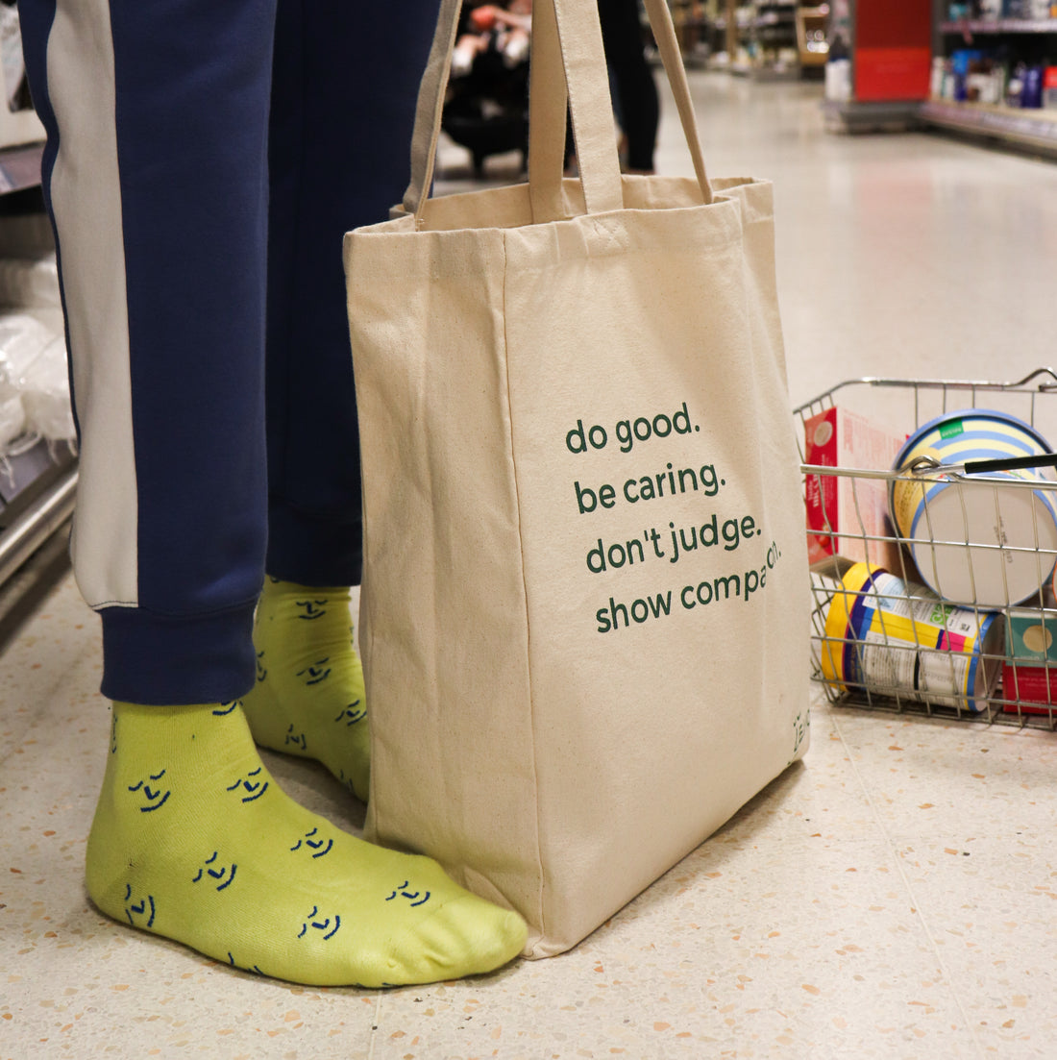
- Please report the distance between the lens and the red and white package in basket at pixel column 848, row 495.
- Around 142.7 centimeters
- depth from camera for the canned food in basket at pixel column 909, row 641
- Around 130.1 centimeters
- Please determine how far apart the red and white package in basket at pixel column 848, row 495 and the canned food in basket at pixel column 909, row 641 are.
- Around 16.6 centimeters
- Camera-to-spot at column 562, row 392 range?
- Around 101.5 centimeters
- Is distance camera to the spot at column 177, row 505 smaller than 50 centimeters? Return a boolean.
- False
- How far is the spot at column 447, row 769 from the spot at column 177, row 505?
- Around 21.4 centimeters
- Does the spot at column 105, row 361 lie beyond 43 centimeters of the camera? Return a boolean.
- True
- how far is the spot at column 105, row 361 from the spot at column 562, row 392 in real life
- Around 24.8 centimeters
